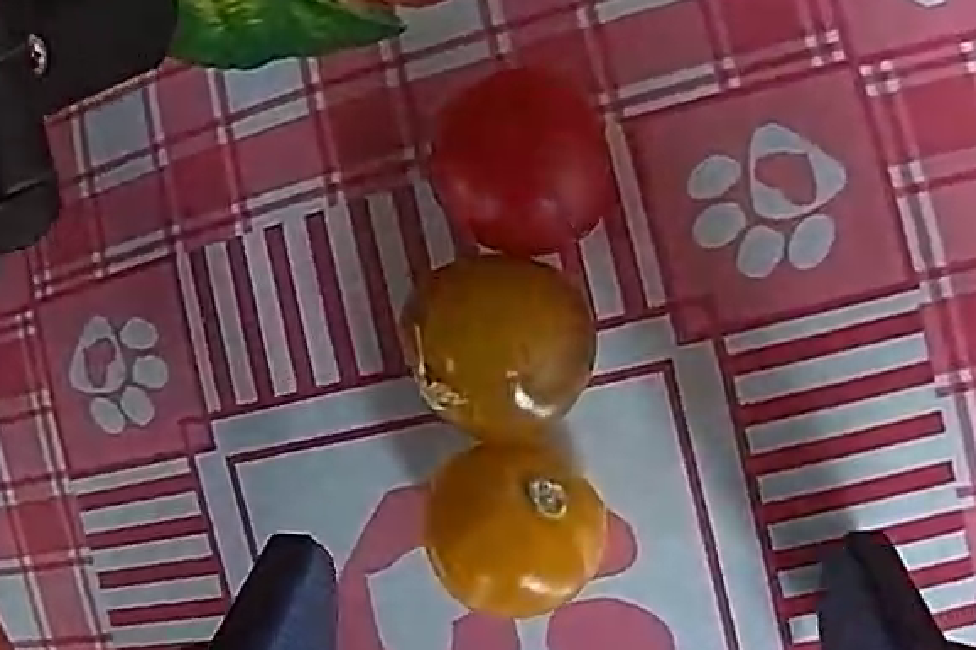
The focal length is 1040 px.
Query: What width must the gripper clear to close on the red cherry tomato @ (519, 152)? Tell me briefly.
Result: About 21 mm, judging by the image.
Query: Compute the depth of the red cherry tomato @ (519, 152) in camera coordinates. Tell me briefly.
Result: The depth is 115 mm.
